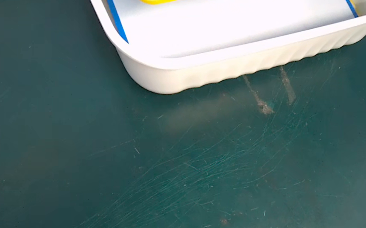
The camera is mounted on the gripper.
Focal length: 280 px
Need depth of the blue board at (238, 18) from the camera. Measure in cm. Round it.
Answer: 35
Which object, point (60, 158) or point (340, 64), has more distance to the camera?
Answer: point (340, 64)
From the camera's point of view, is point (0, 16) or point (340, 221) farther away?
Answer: point (0, 16)
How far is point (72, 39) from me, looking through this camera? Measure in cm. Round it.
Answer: 33
